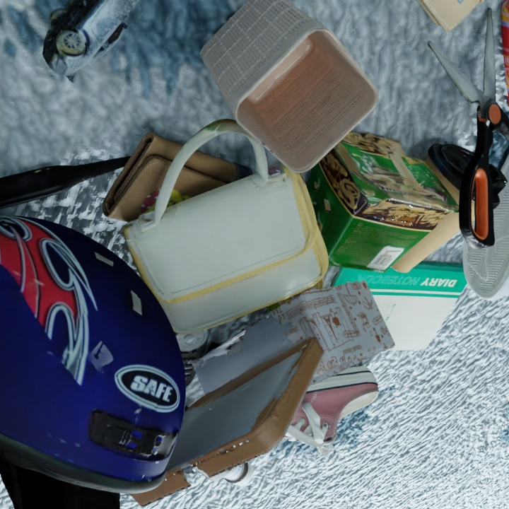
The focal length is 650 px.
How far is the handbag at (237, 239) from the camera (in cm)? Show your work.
Opposite edges: (202, 128), (279, 302)
True span across the line of sight ≈ 16.4 cm
Apparent span = √((279 − 202)² + (302 − 128)²) = 190 px
Distance = focal length × true span ÷ apparent span = 650 × 16.4 ÷ 190 = 56.1 cm
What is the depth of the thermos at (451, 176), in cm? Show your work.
Opposite edges: (447, 143), (406, 272)
True span across the line of sight ≈ 14.6 cm
Apparent span = √((447 − 406)² + (272 − 143)²) = 135 px
Distance = focal length × true span ÷ apparent span = 650 × 14.6 ÷ 135 = 70.3 cm
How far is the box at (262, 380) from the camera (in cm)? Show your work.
Opposite edges: (133, 497), (388, 328)
True span across the line of sight ≈ 28.9 cm
Apparent span = √((388 − 133)² + (497 − 328)²) = 306 px
Distance = focal length × true span ÷ apparent span = 650 × 28.9 ÷ 306 = 61.4 cm
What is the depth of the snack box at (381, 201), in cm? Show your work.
Opposite edges: (329, 262), (429, 167)
True span across the line of sight ≈ 13.5 cm
Apparent span = √((429 − 329)² + (262 − 167)²) = 138 px
Distance = focal length × true span ÷ apparent span = 650 × 13.5 ÷ 138 = 63.6 cm
